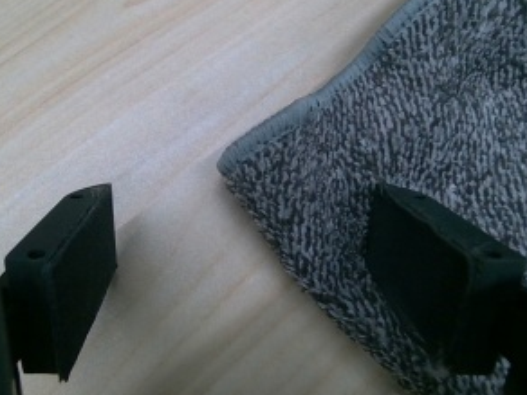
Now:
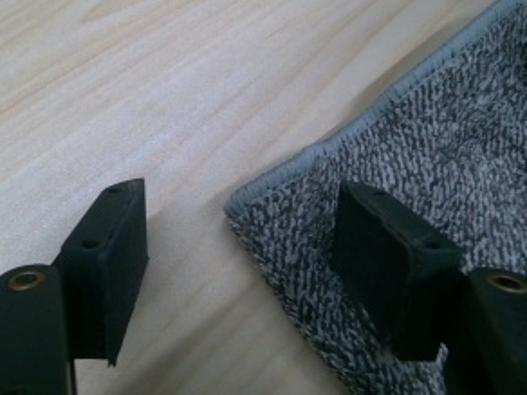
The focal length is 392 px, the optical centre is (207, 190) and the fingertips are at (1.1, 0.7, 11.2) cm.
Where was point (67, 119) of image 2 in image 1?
[111, 106]
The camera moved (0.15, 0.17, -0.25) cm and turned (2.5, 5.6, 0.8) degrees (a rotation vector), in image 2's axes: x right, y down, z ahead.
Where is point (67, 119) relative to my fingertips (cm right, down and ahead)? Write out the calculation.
In image 1: (111, 106)
Lens distortion: small
With the camera's turn undone = (111, 106) rotated by (-2.5, -5.6, -0.8) degrees = (69, 123)
Disparity in y = 123 - 119 = 4 px, too small to triangulate
Depth by eye ≈ 12.2 cm
Right of the camera = (x - centre x) · depth / focal length = (67 - 207) · 12.2 / 392 = -4.4 cm
Down from the camera = (y - centre y) · depth / focal length = (119 - 190) · 12.2 / 392 = -2.2 cm
From the fingertips = (right, down, depth) - fingertips = (-4.4, -2.2, 12.2) - (1.1, 0.7, 11.2) = (-5.5, -2.9, 1.0) cm
Between the fingers? no
